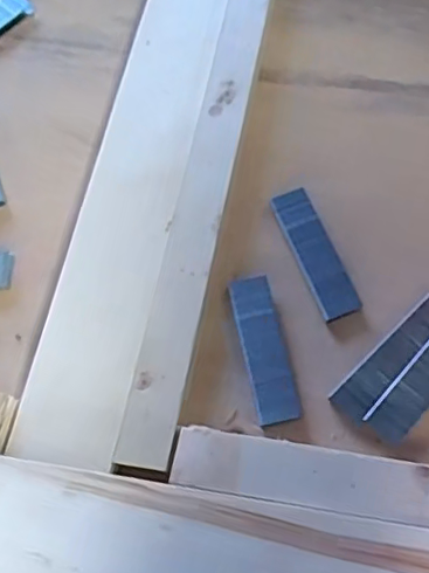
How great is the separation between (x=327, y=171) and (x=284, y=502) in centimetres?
25.7

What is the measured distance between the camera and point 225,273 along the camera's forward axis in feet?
1.542

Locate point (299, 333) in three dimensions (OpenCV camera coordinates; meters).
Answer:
(0.061, 0.034, 0.459)

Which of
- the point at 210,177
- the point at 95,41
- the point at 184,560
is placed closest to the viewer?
the point at 184,560

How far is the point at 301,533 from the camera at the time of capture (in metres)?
0.375

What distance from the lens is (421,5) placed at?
56.7cm

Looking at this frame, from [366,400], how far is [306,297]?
0.086 metres

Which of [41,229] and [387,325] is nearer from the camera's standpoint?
[387,325]

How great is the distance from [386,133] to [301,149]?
7.1 cm

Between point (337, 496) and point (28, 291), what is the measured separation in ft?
0.873

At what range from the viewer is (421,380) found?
16.87 inches

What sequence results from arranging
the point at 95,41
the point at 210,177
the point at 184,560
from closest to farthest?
the point at 184,560, the point at 210,177, the point at 95,41

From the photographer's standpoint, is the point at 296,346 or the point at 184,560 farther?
the point at 296,346

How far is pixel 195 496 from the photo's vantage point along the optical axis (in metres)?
0.394

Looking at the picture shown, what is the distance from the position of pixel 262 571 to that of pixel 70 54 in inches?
17.41

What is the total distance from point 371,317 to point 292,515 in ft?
0.496

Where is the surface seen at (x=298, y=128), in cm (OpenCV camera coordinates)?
(7.0, -12.6, 53.3)

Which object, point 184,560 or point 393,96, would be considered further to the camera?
point 393,96

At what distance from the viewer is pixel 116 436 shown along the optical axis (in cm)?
43.1

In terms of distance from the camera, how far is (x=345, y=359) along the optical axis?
448 millimetres

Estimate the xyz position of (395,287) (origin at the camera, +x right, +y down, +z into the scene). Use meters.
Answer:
(0.131, 0.001, 0.463)

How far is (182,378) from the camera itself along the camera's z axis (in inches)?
17.38

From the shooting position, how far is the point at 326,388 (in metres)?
0.440
